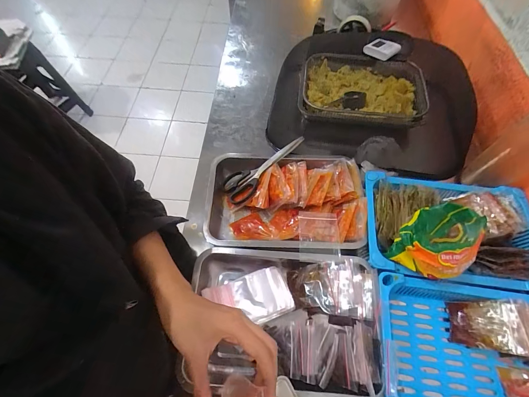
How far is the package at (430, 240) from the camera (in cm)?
42.8
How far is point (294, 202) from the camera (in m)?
0.507
